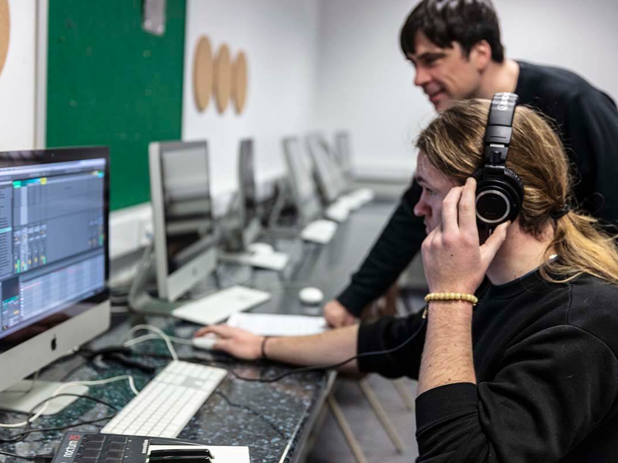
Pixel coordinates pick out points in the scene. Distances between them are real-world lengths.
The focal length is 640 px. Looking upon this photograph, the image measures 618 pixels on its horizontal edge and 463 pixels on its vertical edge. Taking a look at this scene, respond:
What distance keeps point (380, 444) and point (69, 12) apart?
200 centimetres

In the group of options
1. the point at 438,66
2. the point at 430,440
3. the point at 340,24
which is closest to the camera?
the point at 430,440

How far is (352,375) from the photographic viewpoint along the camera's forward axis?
2202mm

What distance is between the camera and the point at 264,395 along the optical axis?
4.38 feet

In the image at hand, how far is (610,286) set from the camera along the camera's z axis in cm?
99

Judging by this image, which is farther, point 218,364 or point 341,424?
point 341,424

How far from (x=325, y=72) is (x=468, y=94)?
13.5 feet

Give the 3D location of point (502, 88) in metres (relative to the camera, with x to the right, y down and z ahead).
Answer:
(0.53, -0.39, 1.77)

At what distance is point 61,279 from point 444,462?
793 millimetres

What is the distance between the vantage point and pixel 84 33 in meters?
1.84

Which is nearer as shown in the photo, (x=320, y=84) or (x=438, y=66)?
(x=438, y=66)

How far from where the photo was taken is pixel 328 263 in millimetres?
2673

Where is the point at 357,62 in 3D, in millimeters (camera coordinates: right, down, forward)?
(424, -1495, 5665)

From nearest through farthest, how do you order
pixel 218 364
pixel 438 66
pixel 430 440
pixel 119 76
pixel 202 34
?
pixel 430 440 < pixel 218 364 < pixel 438 66 < pixel 119 76 < pixel 202 34

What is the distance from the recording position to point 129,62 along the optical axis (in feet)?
7.12

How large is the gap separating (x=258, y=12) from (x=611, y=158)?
99.9 inches

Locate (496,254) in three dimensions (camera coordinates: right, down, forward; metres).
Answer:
(0.33, 0.04, 1.12)

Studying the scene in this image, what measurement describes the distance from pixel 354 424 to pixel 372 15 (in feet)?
12.7

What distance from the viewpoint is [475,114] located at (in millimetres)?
1085

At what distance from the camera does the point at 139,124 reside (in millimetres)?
2290

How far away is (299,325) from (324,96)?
4284mm

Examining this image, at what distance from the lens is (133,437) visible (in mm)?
1011

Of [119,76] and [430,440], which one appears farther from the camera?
[119,76]
